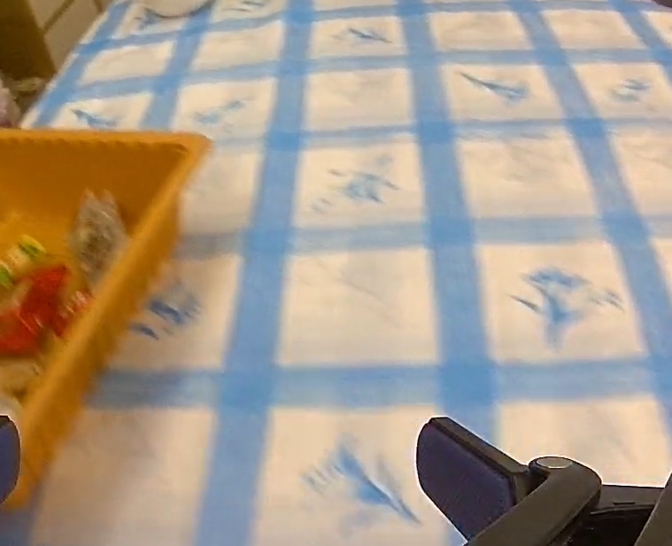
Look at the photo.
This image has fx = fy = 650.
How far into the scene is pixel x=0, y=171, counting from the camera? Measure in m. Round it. I'd estimate 0.46 m.
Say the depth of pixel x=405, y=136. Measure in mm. Depth: 495 mm.
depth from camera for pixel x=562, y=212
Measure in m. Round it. Pixel x=562, y=212 sits about 0.43 m away.
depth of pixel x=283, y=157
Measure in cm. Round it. 49 cm or so.
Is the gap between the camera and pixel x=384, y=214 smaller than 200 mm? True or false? false
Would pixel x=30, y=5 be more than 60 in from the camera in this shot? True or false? false
